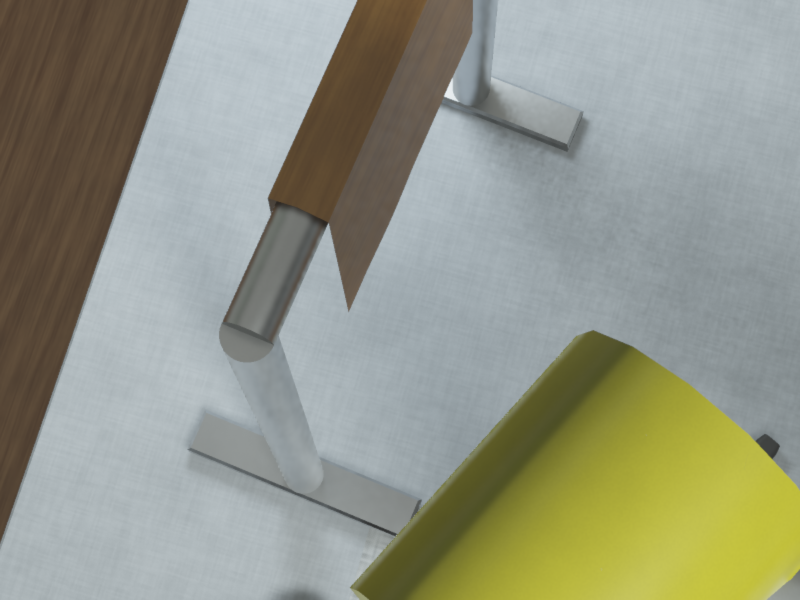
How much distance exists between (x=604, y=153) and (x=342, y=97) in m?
0.495

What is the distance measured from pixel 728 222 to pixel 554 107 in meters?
0.147

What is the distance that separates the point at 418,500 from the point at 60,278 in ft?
3.425

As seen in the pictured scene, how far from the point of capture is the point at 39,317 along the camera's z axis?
222.2 centimetres

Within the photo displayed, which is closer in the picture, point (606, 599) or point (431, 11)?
point (606, 599)

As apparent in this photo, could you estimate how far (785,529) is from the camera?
562 millimetres

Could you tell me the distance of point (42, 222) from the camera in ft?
7.381

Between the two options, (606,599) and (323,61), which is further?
(323,61)

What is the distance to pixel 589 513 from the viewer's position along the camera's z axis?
54.7 centimetres

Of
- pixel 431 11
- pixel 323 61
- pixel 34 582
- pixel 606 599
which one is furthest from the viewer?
pixel 323 61

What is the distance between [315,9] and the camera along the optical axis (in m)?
1.386

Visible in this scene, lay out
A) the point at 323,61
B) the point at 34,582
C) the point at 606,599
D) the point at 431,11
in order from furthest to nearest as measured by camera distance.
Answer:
1. the point at 323,61
2. the point at 34,582
3. the point at 431,11
4. the point at 606,599

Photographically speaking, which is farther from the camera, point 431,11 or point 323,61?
point 323,61

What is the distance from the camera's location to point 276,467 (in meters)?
1.292

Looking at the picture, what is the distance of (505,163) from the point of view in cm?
135.5

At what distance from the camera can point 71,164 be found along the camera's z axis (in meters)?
2.267

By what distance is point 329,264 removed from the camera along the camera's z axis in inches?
52.72

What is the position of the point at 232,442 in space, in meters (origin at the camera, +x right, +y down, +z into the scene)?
(-0.114, 0.097, 1.297)

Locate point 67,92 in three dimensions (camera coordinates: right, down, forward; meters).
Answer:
(-0.398, -0.248, 2.289)

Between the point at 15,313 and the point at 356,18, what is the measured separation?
4.573 feet

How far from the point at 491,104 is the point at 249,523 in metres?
0.339

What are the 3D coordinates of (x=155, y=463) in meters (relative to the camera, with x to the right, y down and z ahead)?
(-0.167, 0.112, 1.307)

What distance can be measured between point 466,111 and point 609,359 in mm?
803
